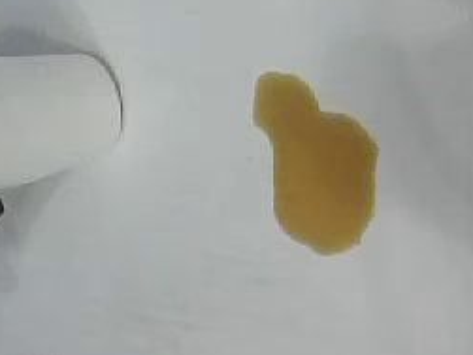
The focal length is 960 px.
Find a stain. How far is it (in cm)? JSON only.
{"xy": [326, 155], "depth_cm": 37.2}
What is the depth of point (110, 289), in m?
0.46
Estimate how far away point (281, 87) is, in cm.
38.5
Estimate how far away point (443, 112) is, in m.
0.34
